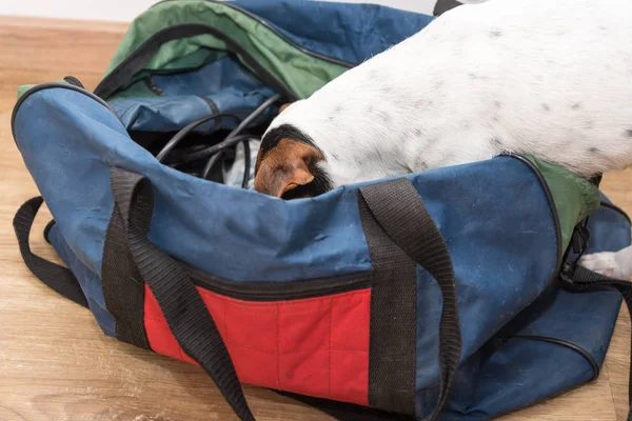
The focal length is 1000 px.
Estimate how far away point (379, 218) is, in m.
0.989
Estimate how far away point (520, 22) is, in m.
1.164
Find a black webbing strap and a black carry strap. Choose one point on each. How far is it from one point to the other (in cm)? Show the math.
Black webbing strap: pixel (390, 319), depth ≈ 103.2 cm
Black carry strap: pixel (40, 263), depth ≈ 124.9 cm
Difference in the image plane ≈ 42.1 cm
Depth difference = 124.9 − 103.2 = 21.7 cm
Distance = √(difference in the image plane² + depth difference²) = √(42.1² + 21.7²) = 47.4 cm
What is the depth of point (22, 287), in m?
1.270
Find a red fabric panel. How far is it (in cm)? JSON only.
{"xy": [285, 342], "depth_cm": 104.6}
